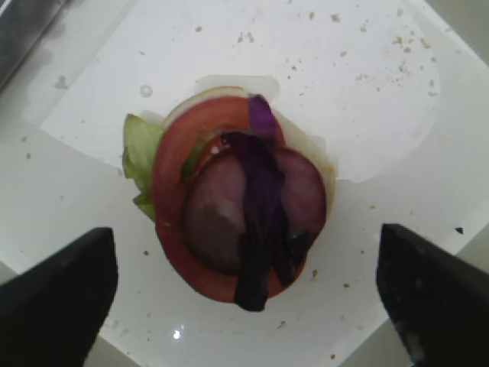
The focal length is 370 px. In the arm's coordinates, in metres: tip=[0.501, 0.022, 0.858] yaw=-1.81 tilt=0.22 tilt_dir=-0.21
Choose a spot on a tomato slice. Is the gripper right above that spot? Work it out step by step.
Tomato slice: at (223, 112)
Going straight down, the gripper lands at: (247, 227)
Gap right in the picture ~ -0.010 m
Gap up in the picture ~ 0.045 m
Picture right, in the arm's axes = (cos(yaw), sin(yaw)) = (cos(-1.81), sin(-1.81)) = (-0.237, -0.972)
Picture up, in the arm's axes = (-sin(yaw), cos(yaw)) = (0.972, -0.237)
Move = gap right * picture right + gap up * picture up = -0.010 * (-0.237, -0.972) + 0.045 * (0.972, -0.237) = (0.046, -0.001) m
Goal = tip + move = (0.501, 0.022) + (0.046, -0.001) = (0.547, 0.021) m
Distance to move = sqrt(0.046**2 + (-0.001)**2) = 0.046 m
Lined up (within 0.02 m)? 0.046 >= 0.02, so no
